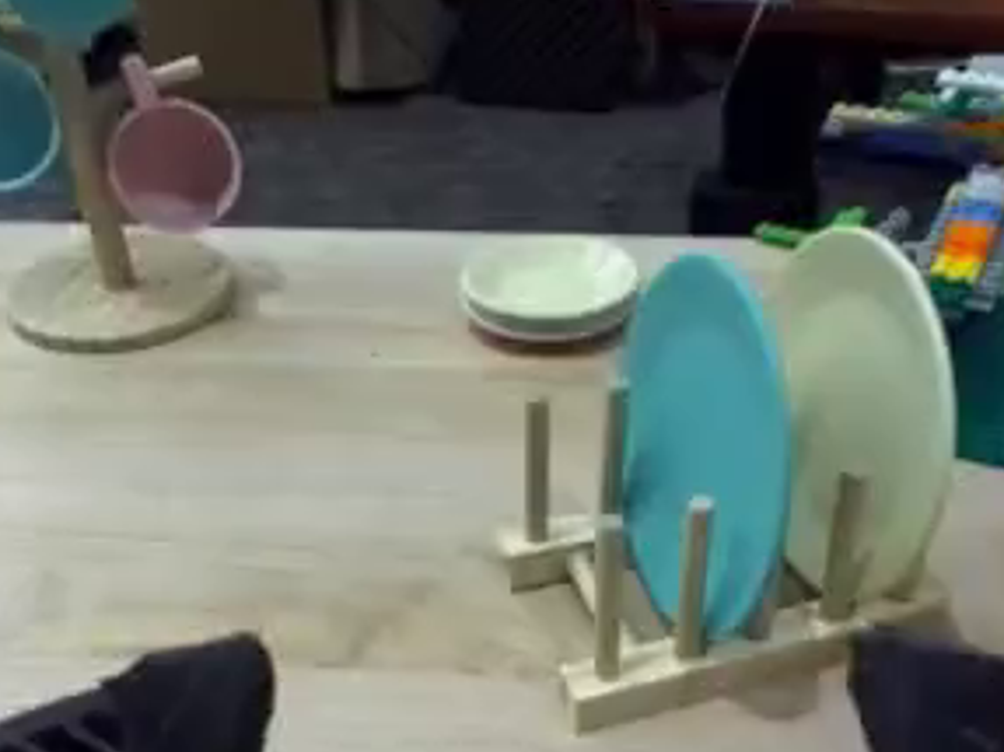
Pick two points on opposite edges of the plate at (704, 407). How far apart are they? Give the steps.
Real size ≈ 10.9 cm
Opposite edges: (706, 257), (706, 634)
Size in the image = 634 - 257 = 377 px
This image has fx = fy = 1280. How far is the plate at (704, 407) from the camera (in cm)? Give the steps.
Depth = focal length × real size / size in the image = 1280 × 10.9 / 377 = 37.0 cm
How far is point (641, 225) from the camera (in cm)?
238.4
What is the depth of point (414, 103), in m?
2.901
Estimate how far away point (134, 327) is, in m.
0.560
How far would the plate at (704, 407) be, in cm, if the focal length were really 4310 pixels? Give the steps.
Depth = focal length × real size / size in the image = 4310 × 10.9 / 377 = 124.6 cm
